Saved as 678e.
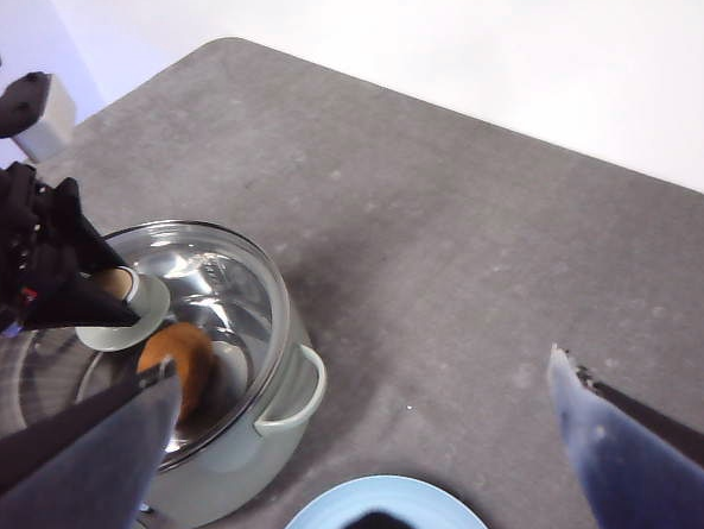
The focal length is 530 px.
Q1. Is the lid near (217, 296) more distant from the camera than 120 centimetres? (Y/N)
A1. N

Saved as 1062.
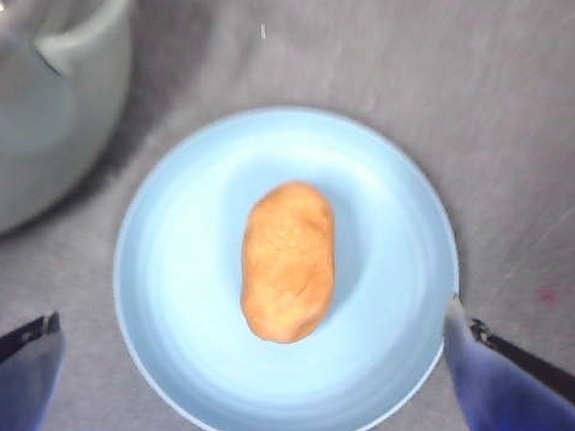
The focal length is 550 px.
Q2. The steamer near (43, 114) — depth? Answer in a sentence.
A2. The steamer near (43, 114) lies at roughly 27.8 centimetres from the camera.

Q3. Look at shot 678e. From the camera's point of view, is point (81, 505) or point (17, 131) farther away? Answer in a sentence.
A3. Between point (17, 131) and point (81, 505), the object deeper in the scene is point (17, 131).

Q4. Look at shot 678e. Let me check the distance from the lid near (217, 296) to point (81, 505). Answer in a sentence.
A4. The segment joining the lid near (217, 296) and point (81, 505) has a length of 44.6 centimetres.

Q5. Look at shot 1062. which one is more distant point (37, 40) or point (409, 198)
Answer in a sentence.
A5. Out of point (37, 40) and point (409, 198), the one further from the camera is point (409, 198).

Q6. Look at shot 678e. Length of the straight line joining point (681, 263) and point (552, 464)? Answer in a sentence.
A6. Point (552, 464) lies at a distance from point (681, 263) of about 27.7 centimetres.

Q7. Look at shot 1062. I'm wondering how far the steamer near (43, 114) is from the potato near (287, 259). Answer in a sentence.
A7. Going straight from the potato near (287, 259) to the steamer near (43, 114) covers 14.7 centimetres.

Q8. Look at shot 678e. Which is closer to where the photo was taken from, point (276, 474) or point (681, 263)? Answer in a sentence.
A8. Out of point (276, 474) and point (681, 263), closest to the camera is point (276, 474).

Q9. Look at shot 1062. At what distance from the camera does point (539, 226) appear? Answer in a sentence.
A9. The range from the camera to point (539, 226) is 34.5 centimetres.

